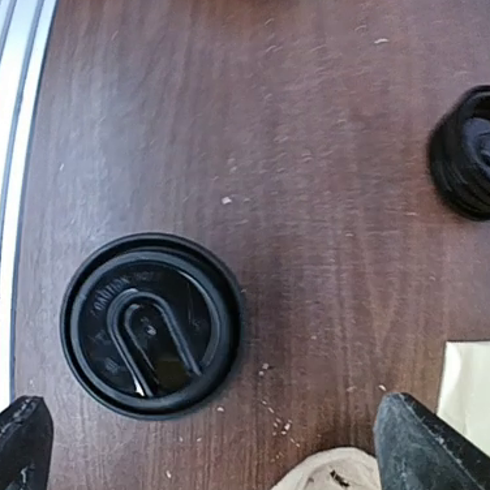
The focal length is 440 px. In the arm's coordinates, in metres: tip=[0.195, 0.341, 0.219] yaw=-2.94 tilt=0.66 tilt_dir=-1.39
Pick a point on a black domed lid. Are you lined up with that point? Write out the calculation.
Black domed lid: at (151, 318)
Going straight down, the gripper lands at: (209, 371)
Error right in the picture ≈ -0.024 m
Error up in the picture ≈ 0.023 m
Picture right, in the arm's axes = (cos(yaw), sin(yaw)) = (cos(-2.94), sin(-2.94)) = (-0.980, -0.200)
Picture up, in the arm's axes = (-sin(yaw), cos(yaw)) = (0.200, -0.980)
Move = error right · picture right + error up · picture up = -0.024 · (-0.980, -0.200) + 0.023 · (0.200, -0.980) = (0.028, -0.018) m
Target = tip + move = (0.195, 0.341) + (0.028, -0.018) = (0.223, 0.323) m
Length of the move = √(0.028² + (-0.018)²) = 0.033 m
Lined up (within 0.02 m)? 0.033 ≥ 0.02, so no
